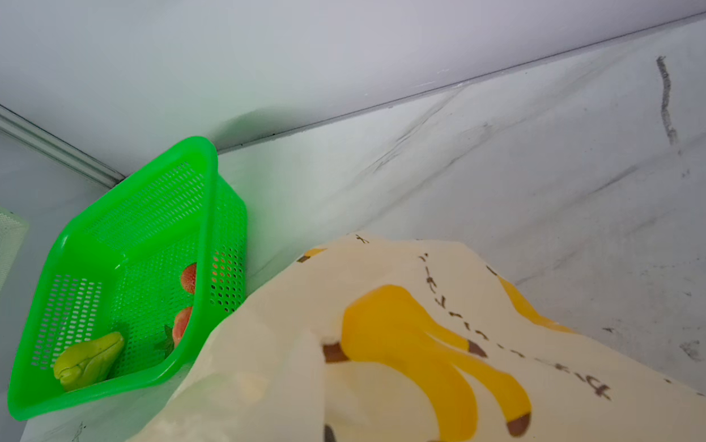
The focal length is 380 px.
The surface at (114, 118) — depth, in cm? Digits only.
57.2

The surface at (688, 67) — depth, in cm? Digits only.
30.4

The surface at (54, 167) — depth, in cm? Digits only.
66.6

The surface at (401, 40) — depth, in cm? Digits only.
38.2

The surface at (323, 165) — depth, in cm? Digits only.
44.7

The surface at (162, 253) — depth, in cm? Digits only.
53.7

